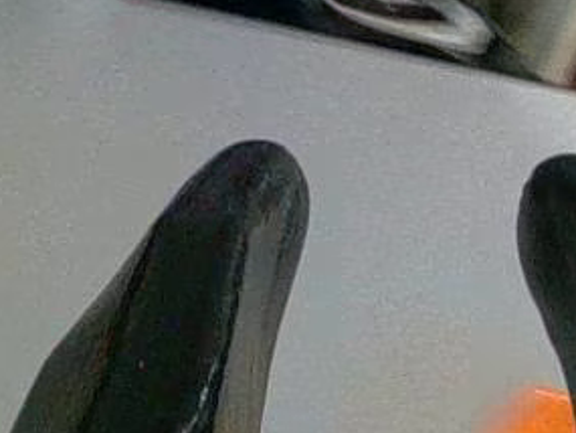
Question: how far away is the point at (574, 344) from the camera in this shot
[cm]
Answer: about 9.0 centimeters

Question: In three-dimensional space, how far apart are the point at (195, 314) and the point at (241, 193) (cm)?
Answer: about 1.9 centimeters

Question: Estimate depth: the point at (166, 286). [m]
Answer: about 0.071 meters

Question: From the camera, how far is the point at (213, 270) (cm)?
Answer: about 7.2 centimeters

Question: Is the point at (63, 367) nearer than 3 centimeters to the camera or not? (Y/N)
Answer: N

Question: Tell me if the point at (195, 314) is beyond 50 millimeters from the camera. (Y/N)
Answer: Y

